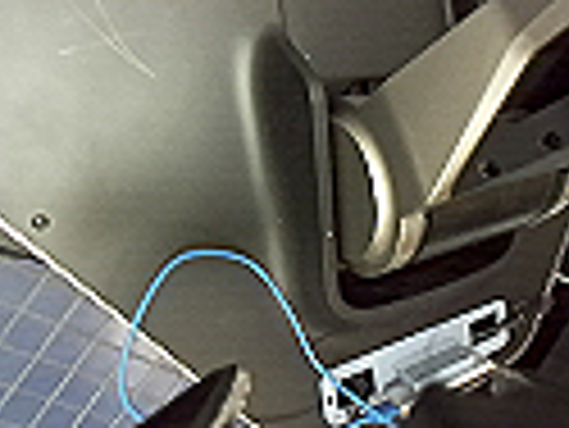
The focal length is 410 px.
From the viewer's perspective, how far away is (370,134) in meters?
0.248

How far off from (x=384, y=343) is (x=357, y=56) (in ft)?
0.823

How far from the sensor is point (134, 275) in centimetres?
26.8

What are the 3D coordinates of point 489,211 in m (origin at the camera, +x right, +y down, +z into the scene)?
(0.137, -0.001, 0.269)

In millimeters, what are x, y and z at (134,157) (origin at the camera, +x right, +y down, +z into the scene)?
(-95, -36, 262)

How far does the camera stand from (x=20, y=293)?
53.7cm

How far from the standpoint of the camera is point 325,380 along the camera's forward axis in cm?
33.9

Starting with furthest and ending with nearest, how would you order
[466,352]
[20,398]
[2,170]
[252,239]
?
[20,398], [466,352], [252,239], [2,170]

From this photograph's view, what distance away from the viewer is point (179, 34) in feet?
0.865

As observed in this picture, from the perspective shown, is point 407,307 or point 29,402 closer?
point 407,307

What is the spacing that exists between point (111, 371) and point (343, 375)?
16.37 inches

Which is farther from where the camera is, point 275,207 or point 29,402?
point 29,402

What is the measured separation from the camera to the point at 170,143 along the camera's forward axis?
0.269 m

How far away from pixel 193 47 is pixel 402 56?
0.192 m

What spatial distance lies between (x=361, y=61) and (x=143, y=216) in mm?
220

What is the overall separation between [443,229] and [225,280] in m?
0.152

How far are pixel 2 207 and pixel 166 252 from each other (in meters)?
0.095

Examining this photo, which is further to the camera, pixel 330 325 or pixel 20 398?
pixel 20 398

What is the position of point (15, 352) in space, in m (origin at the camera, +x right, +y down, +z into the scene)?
(-0.360, 0.187, 0.550)

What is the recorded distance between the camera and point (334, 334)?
0.335 metres

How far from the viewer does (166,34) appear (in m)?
0.261

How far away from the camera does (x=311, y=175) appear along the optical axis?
0.889 ft

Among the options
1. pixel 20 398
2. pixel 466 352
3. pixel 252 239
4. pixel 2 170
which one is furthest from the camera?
pixel 20 398
